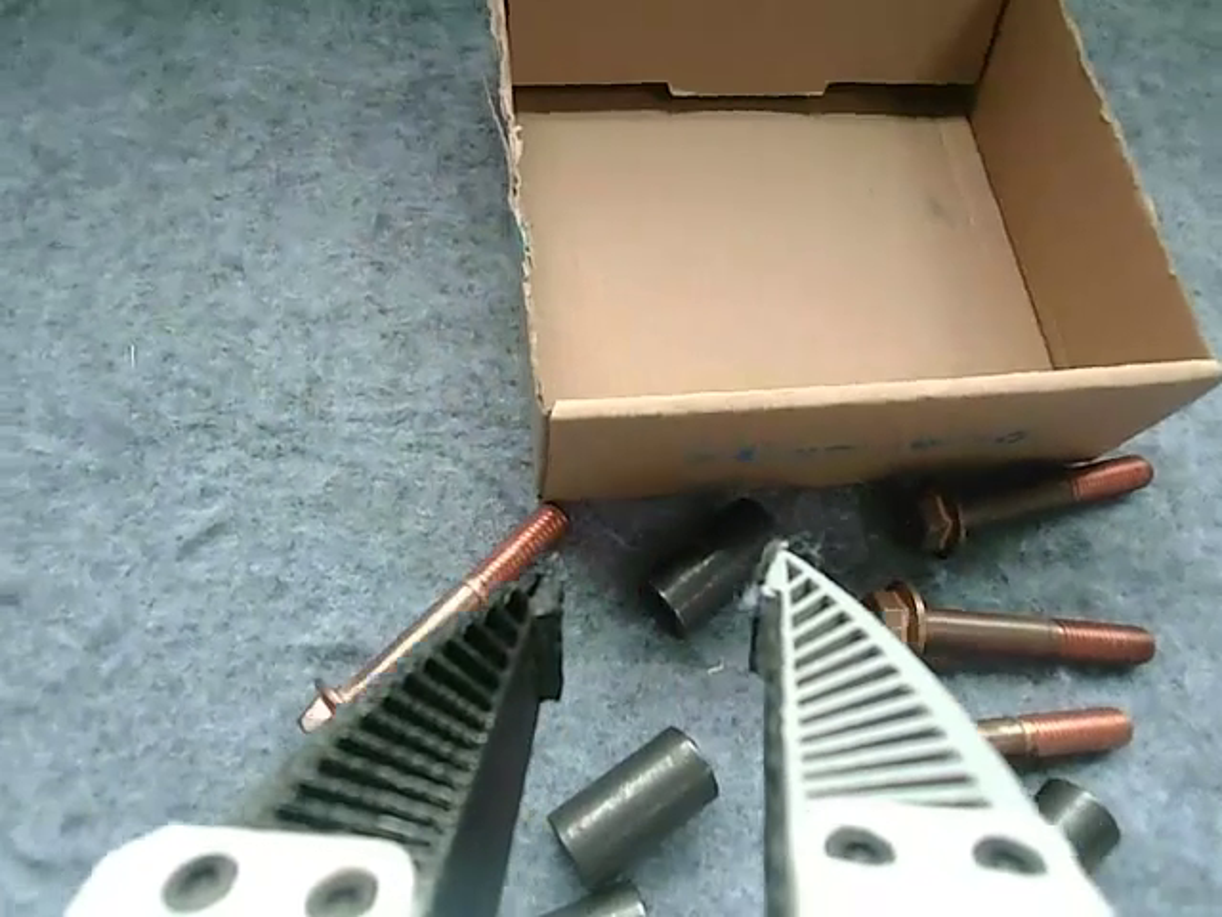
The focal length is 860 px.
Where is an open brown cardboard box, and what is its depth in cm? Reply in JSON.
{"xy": [841, 428], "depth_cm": 19.1}
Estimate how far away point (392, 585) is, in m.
0.206
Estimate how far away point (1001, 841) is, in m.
0.076
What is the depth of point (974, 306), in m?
0.252
